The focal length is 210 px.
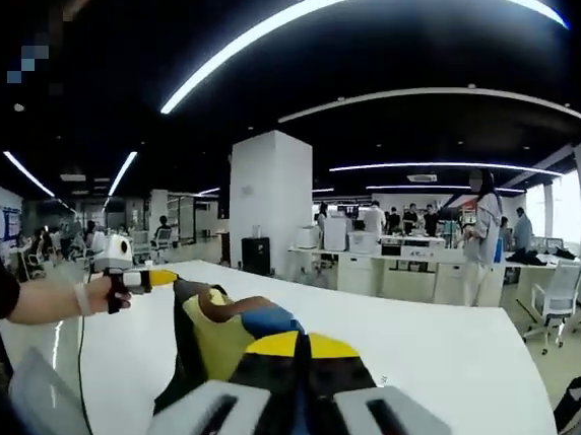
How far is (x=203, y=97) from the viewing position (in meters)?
2.239

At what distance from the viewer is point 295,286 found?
3.849 ft

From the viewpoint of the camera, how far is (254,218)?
3.105 metres

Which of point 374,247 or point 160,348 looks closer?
point 160,348

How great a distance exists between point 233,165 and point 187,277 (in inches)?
100.83

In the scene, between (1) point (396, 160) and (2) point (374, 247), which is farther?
(1) point (396, 160)

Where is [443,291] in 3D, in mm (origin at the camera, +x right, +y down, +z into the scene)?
(1584, 744, 1710)

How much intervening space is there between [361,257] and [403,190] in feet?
13.377

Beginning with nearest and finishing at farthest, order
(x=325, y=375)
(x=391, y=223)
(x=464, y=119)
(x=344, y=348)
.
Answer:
1. (x=325, y=375)
2. (x=344, y=348)
3. (x=464, y=119)
4. (x=391, y=223)

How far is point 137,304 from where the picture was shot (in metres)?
0.740

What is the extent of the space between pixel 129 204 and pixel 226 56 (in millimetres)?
5099

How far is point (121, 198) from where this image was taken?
4.460m

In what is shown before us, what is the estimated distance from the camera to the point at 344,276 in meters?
2.311

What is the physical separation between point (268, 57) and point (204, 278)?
202.4cm

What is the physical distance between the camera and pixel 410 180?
518.1 centimetres

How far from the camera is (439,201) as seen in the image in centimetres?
489.2

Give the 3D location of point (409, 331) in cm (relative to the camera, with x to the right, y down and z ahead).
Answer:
(41.4, 39.0, 58.3)

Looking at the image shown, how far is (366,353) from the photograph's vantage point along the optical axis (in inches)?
19.52

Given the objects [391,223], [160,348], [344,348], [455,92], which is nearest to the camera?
[344,348]

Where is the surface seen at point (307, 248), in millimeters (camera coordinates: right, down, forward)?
(214, 401, 2702)

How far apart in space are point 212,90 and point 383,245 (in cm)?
269.7

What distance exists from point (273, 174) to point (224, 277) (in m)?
1.917
